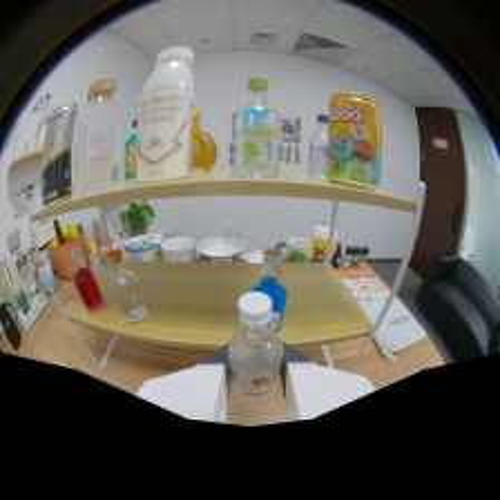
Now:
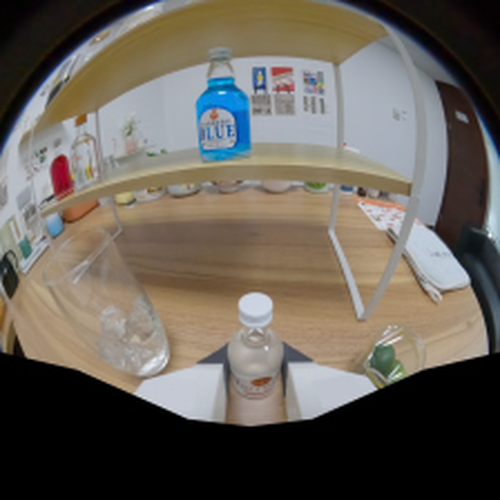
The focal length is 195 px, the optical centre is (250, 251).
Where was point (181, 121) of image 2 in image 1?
hidden
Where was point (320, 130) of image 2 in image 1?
hidden
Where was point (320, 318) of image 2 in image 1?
hidden
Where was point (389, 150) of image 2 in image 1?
hidden
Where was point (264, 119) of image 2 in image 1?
hidden
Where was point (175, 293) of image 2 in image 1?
hidden
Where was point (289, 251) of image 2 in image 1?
hidden
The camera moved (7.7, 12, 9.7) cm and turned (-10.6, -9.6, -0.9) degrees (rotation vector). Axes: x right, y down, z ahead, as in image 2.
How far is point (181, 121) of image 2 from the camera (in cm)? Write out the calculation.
In image 1: hidden, so can't triangulate
Estimated depth ≈ 158.5 cm
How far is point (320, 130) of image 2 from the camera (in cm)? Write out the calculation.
In image 1: hidden, so can't triangulate
Estimated depth ≈ 150.9 cm
